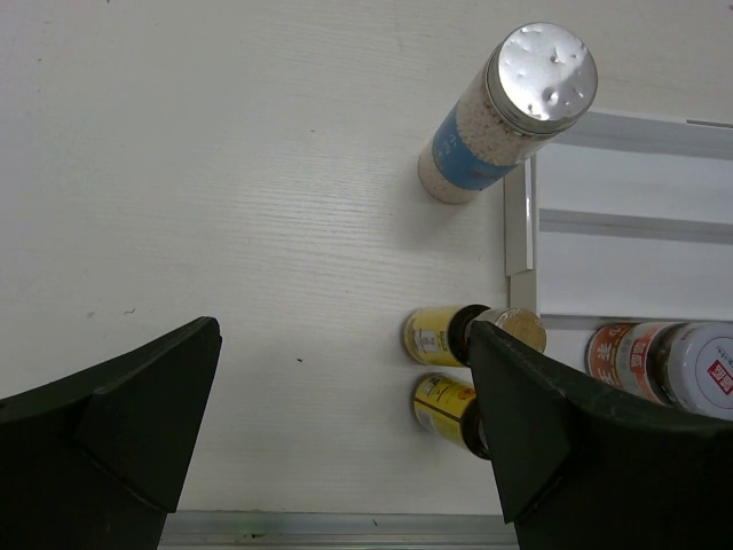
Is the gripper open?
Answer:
Yes, it's open.
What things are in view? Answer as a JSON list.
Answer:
["tall clear jar with pale granules, a blue label and a silver lid", "two small bottles with yellow labels", "jar with a red and white label", "white rack or tray", "pale tabletop", "metal rail", "black gripper fingers"]
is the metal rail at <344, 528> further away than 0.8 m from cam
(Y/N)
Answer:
N
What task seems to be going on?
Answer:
The robot seems to be sorting seasoning containers, perhaps placing them in the white rack.
